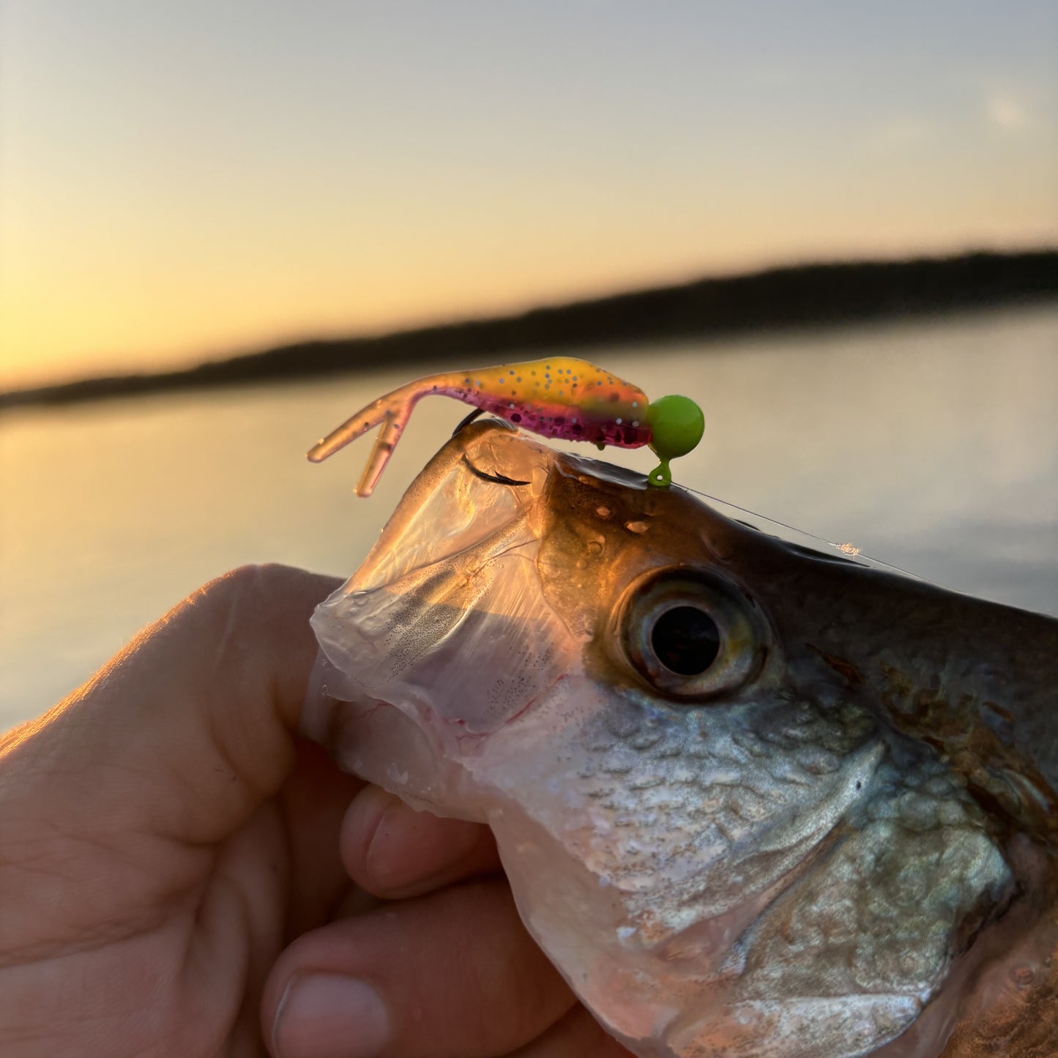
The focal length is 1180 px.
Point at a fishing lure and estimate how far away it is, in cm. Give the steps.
Location: (534, 411)
Edge pixels: (309, 452), (699, 411)
Apparent size = √((699 - 309)² + (452 - 411)²) = 392 px
Actual size ≈ 5.0 cm
Depth = focal length × actual size / apparent size = 1180 × 5.0 / 392 = 15.1 cm
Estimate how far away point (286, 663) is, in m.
0.18
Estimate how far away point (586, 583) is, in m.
0.15
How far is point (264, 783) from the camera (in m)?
0.18
